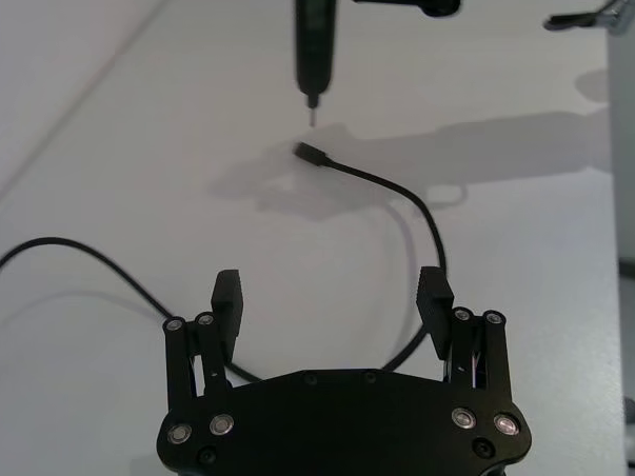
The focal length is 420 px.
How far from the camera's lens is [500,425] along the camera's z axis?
0.327 feet

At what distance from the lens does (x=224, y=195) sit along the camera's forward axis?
0.386 metres

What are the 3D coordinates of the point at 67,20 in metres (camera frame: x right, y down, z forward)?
(-0.287, -0.250, 0.473)

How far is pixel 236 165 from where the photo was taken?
0.408m

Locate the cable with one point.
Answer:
(350, 169)

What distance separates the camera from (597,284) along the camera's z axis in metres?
0.282

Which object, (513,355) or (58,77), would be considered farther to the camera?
(58,77)

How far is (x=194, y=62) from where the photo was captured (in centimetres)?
54.5

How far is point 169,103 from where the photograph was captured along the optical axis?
497mm

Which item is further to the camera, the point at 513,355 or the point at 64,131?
the point at 64,131

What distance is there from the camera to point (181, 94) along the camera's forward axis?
0.504m

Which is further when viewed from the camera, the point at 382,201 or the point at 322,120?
the point at 322,120

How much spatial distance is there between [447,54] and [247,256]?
320mm

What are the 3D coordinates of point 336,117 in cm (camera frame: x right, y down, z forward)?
(1.9, -12.3, 42.5)

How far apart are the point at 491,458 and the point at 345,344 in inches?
7.58

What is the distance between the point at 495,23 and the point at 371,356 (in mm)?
424

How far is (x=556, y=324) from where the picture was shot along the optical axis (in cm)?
26.9

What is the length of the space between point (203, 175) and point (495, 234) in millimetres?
270
